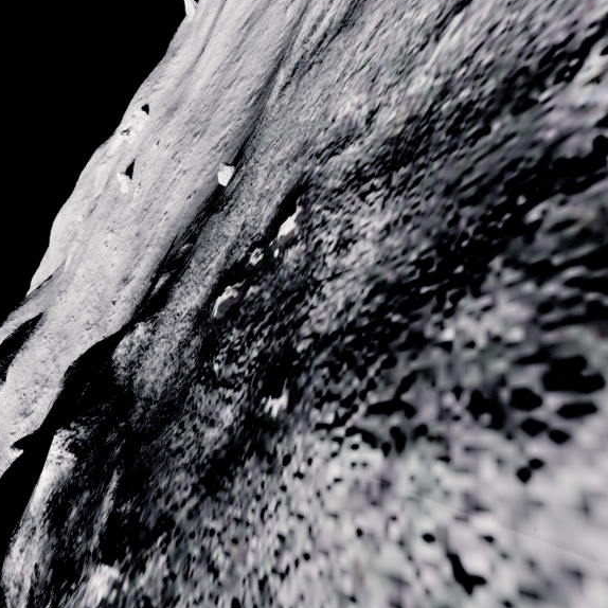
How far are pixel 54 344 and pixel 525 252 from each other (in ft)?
226

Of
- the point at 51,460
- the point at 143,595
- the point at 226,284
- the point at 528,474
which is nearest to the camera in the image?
the point at 528,474

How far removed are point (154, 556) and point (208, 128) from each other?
3791 centimetres

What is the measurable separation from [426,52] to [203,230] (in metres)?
2.98

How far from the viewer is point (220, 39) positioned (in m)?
42.2

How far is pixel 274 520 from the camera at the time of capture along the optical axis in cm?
84

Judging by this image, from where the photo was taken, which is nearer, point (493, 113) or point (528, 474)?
point (528, 474)

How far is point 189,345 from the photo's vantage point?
7.13 feet

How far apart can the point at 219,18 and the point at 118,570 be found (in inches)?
2378

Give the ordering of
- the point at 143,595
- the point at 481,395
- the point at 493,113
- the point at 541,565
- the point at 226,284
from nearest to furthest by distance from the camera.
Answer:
the point at 541,565
the point at 481,395
the point at 493,113
the point at 143,595
the point at 226,284

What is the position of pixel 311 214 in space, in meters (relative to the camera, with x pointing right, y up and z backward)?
(0.03, 0.38, -1.43)

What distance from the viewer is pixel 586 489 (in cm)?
42

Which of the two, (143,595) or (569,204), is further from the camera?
(143,595)

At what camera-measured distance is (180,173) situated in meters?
35.9

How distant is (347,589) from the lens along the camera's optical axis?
0.61m

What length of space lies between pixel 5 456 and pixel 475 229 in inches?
2888

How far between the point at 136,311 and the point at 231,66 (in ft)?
90.9

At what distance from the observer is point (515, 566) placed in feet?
1.45

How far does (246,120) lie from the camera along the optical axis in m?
23.7

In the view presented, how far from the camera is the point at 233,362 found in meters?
1.47

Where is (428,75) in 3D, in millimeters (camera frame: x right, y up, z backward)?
(424, 781, -1156)

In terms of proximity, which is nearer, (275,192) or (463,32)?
(463,32)

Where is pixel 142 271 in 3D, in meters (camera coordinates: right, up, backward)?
(-16.25, 3.27, -33.48)
